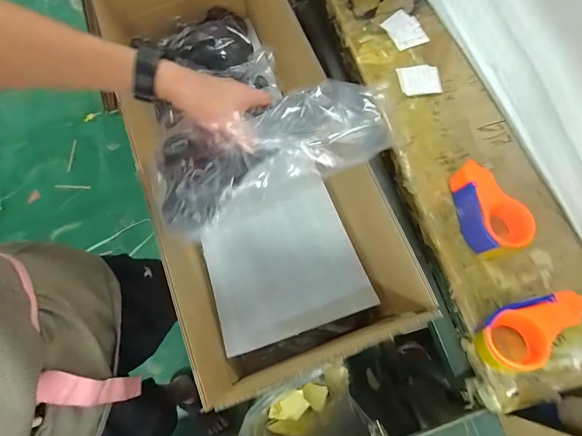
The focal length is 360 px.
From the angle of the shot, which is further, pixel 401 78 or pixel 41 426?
pixel 401 78

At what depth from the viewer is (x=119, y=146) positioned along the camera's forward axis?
1618 mm

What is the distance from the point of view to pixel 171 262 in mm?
602

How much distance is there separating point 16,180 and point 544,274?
6.255 ft

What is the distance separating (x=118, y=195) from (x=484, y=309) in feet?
4.859

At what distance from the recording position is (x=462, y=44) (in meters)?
0.755

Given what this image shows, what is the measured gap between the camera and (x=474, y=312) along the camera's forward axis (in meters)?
0.574

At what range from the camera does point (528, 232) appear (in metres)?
0.565

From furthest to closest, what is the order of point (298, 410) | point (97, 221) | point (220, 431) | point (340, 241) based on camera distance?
point (97, 221), point (220, 431), point (298, 410), point (340, 241)

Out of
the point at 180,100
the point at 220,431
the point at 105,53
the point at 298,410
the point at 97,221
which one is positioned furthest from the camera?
the point at 97,221

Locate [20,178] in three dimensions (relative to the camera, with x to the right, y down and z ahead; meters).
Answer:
(-1.187, -0.175, 1.562)

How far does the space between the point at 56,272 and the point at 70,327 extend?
0.230 feet

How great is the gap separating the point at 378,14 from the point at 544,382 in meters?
0.769

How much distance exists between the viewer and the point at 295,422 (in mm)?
860

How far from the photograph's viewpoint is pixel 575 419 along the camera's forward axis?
0.517 m

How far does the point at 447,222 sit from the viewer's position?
0.627 m

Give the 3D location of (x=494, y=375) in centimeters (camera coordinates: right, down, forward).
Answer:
(31.5, 24.5, 55.1)

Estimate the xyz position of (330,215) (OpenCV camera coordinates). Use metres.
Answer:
(0.077, -0.005, 0.695)

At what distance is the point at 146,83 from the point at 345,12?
585 millimetres

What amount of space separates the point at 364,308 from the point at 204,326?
27.5 cm

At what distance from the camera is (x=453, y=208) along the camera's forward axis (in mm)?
640

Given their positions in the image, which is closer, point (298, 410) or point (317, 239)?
point (317, 239)

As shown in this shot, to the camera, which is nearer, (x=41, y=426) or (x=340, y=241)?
(x=41, y=426)
